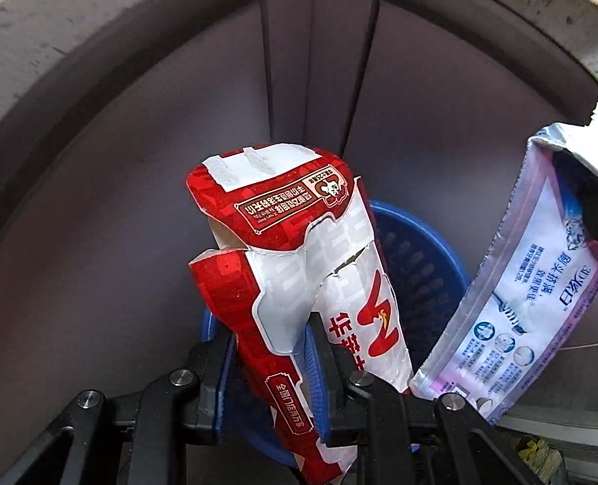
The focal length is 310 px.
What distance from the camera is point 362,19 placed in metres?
0.154

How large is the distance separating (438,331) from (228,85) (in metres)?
0.313

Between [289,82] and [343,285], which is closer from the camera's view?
[343,285]

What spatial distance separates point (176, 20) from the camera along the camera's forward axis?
92mm

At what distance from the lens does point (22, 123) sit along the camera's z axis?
60 millimetres

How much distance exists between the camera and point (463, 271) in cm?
25.4

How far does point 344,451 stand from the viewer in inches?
4.38

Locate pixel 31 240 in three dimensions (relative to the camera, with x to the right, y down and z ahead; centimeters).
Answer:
(-10.9, -0.1, 9.0)

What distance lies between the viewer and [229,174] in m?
0.110

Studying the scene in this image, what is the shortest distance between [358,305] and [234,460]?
0.656 meters

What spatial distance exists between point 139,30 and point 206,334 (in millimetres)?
235

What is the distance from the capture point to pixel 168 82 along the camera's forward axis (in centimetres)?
11.5

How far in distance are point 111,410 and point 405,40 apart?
0.222m

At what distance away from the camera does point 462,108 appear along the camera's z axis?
6.47 inches

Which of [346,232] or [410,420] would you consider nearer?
[410,420]

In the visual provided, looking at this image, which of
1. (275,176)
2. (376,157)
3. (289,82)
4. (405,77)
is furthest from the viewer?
(376,157)

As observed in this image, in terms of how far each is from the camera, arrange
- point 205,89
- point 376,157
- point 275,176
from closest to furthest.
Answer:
point 275,176 → point 205,89 → point 376,157

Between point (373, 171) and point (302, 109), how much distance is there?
89mm

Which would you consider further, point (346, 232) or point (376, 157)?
point (376, 157)

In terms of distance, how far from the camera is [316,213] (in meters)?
0.119

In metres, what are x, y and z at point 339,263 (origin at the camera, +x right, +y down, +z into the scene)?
(0.016, 0.008, 0.121)

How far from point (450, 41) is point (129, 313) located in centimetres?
27.4

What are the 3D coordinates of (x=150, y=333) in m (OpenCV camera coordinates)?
(-0.129, 0.081, 0.239)
